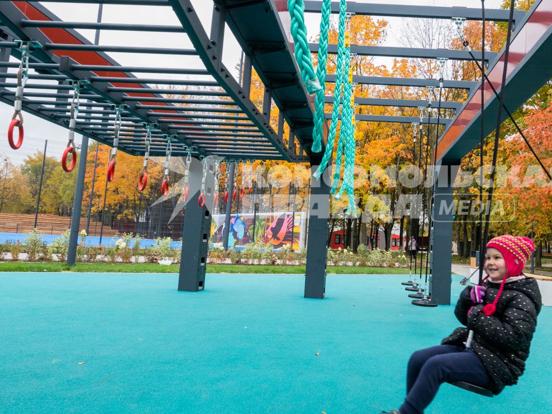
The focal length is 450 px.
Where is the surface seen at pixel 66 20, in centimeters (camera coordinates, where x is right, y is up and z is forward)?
(-227, 209, 551)

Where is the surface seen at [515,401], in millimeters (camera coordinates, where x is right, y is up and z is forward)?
(2124, -1727, 3745)

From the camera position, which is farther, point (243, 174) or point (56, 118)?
point (243, 174)

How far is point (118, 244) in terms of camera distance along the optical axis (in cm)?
1890

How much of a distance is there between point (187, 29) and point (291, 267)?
1502 centimetres

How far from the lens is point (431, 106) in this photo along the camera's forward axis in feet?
28.3

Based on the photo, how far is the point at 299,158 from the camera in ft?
33.6

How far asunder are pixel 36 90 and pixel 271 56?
3948 mm

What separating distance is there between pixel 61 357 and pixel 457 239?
1175 inches

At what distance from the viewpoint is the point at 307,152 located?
1012 centimetres

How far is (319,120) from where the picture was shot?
3.37 m

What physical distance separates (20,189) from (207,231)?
4178 centimetres

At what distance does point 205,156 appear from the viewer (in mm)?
11221

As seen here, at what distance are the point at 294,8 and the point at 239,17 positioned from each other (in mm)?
1879

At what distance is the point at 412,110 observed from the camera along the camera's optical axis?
80.0 feet

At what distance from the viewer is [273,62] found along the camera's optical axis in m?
5.39

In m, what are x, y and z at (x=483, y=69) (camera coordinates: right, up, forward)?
(2.79, 1.85, 5.62)

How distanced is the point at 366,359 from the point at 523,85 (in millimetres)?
3747

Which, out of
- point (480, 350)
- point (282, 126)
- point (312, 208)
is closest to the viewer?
point (480, 350)

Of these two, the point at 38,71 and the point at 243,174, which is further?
the point at 243,174

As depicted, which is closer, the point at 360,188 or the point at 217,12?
the point at 217,12

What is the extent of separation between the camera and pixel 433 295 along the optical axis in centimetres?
975

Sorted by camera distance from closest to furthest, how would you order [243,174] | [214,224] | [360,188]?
[360,188] < [243,174] < [214,224]
